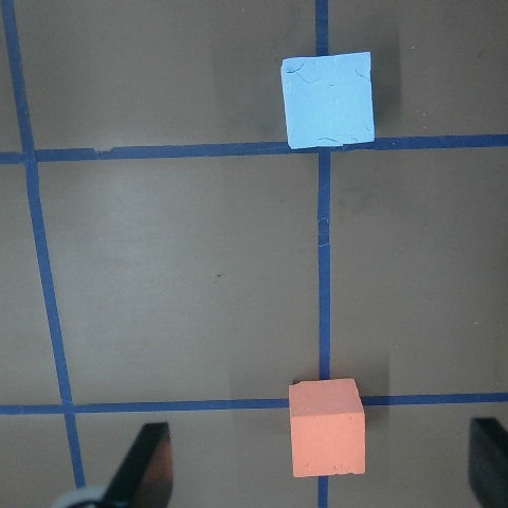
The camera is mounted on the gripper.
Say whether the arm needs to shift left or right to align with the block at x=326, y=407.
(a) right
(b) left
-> a
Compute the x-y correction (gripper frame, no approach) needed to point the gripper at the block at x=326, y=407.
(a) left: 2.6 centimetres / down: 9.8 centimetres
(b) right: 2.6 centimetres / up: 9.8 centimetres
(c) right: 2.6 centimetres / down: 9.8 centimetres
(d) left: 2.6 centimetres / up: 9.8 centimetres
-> c
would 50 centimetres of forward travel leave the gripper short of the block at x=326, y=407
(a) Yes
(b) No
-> b
